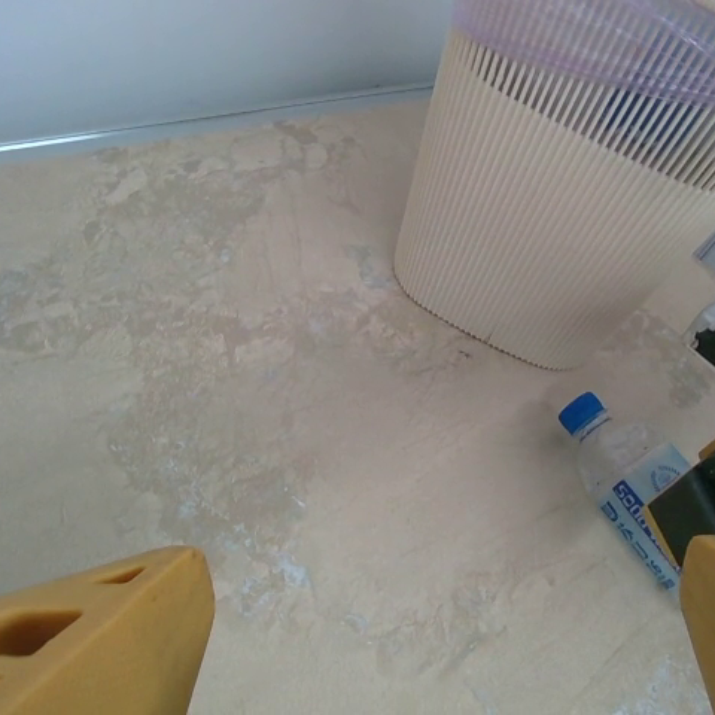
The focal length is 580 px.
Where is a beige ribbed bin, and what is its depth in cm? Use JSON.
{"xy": [563, 189], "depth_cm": 35.7}
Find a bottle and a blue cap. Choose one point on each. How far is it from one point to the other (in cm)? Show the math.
Bottle: pixel (629, 465), depth ~ 38.9 cm
Blue cap: pixel (586, 408), depth ~ 42.2 cm
Difference in the image plane ~ 4.0 cm
Depth difference = 42.2 - 38.9 = 3.3 cm
Distance = sqrt(difference in the image plane**2 + depth difference**2) = sqrt(4.0**2 + 3.3**2) = 5.2 cm
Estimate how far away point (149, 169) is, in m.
0.497
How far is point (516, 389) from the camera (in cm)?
46.7
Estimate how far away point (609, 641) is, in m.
0.361
